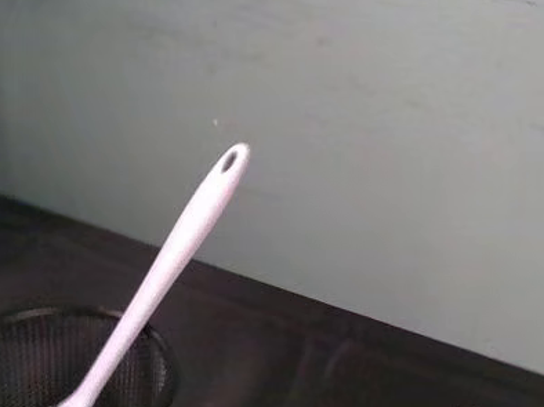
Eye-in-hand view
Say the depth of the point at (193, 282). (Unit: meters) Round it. 0.45 meters
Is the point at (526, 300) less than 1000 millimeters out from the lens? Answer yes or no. yes
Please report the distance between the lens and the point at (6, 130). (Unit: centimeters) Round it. 93 centimeters
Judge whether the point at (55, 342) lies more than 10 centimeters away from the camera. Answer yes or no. yes
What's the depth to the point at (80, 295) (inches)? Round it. 17 inches
